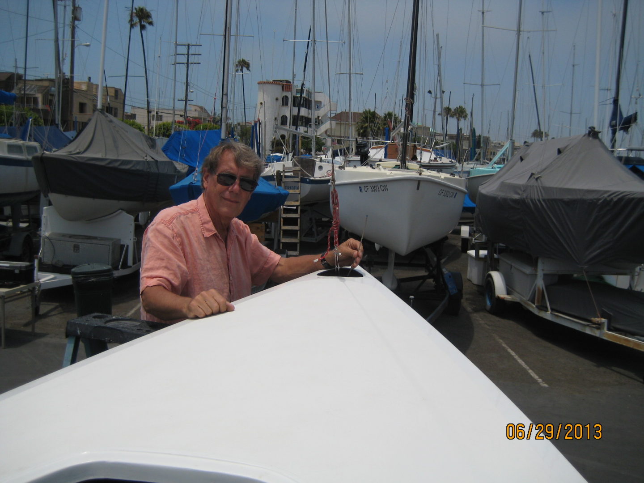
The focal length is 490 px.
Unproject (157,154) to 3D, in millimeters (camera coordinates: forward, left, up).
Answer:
(10383, 3506, 1855)

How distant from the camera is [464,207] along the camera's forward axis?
51.6 ft

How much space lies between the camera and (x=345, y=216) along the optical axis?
8.15m

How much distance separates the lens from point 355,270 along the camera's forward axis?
2545 mm

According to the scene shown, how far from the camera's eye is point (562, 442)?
4199 millimetres

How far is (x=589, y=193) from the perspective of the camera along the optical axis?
6344 millimetres

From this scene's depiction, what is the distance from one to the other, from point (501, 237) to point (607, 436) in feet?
13.4

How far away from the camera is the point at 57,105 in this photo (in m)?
20.1

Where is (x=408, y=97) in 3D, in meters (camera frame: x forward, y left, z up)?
(9.07, -1.60, 2.68)

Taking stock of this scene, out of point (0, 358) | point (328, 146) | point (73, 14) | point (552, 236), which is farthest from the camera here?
point (73, 14)

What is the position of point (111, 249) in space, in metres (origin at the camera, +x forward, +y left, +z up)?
(8.20, 3.54, -0.14)

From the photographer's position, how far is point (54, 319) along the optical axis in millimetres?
7164

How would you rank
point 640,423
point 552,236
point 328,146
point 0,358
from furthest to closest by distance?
1. point 328,146
2. point 552,236
3. point 0,358
4. point 640,423

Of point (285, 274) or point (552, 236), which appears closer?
point (285, 274)

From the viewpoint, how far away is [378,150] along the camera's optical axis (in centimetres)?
1911

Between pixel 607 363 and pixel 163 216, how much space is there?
20.7 ft

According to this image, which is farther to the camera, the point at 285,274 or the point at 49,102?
the point at 49,102

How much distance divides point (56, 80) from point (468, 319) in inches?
692

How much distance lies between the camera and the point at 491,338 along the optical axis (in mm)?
7418

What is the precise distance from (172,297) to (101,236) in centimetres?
738

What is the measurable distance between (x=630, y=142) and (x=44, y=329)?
14.4 meters

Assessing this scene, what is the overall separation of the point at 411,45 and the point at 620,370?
21.2 feet

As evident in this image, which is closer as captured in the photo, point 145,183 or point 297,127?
point 145,183
